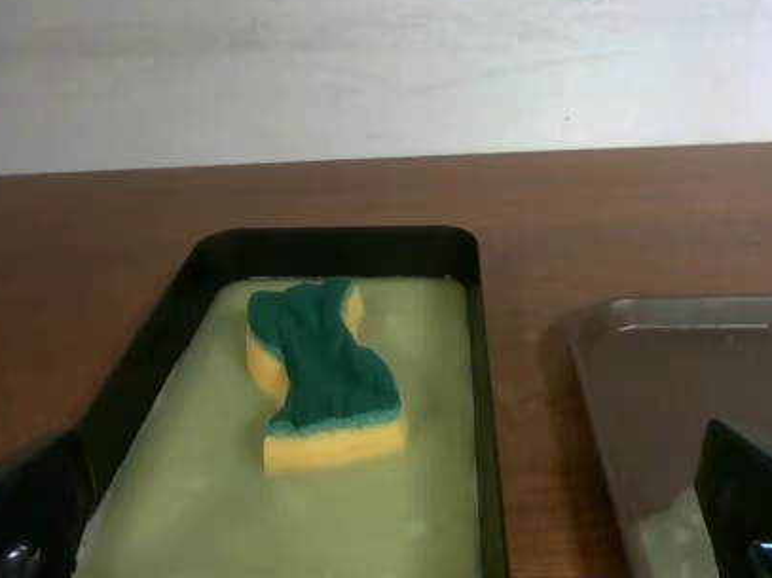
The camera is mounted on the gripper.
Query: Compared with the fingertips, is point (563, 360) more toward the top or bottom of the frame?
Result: Top.
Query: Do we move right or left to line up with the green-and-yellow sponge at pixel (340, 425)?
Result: Left.
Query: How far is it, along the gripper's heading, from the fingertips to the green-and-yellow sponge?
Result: Around 0.15m.
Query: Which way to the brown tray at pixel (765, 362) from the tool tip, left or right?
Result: Right.
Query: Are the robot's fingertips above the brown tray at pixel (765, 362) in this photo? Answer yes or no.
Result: No.
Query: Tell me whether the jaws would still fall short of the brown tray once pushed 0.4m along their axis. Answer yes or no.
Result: No.
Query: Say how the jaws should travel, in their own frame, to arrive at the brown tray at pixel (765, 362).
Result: 0.20m to the right; 0.14m down; 0.21m forward.
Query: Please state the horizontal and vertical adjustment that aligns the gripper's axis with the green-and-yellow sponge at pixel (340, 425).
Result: 0.03m to the left; 0.13m down.
